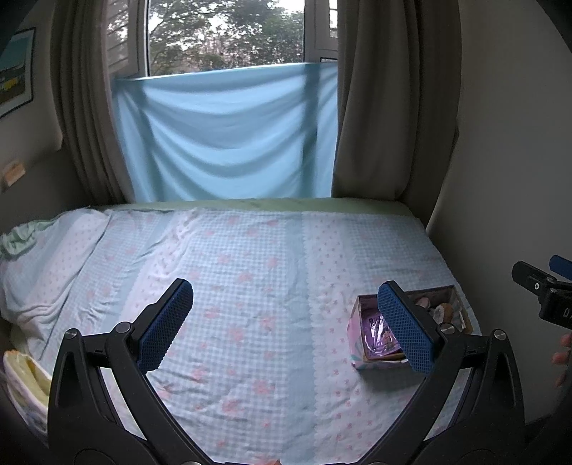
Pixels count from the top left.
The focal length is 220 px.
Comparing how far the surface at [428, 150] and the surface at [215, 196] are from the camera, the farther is the surface at [215, 196].
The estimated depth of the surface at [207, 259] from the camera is 79.1 cm.
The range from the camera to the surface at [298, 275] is 73.1 cm.
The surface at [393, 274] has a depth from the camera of 70.7 cm.
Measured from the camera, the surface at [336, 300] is 64.7 cm away.
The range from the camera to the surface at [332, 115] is 94.5 cm.
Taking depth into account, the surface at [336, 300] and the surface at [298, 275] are 15.7 cm apart.
